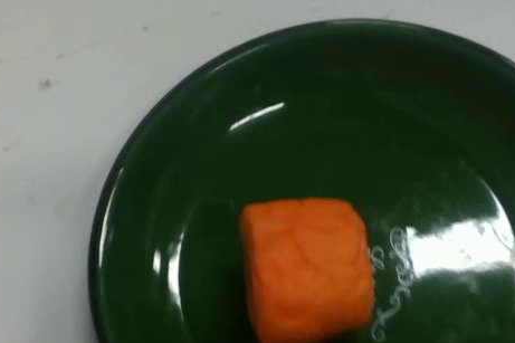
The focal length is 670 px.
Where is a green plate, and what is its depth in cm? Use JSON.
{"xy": [459, 156], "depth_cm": 32.0}
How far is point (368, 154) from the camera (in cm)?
32.8
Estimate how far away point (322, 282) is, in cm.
25.6
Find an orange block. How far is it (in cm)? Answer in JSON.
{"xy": [307, 267], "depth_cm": 25.7}
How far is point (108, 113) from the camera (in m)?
0.358
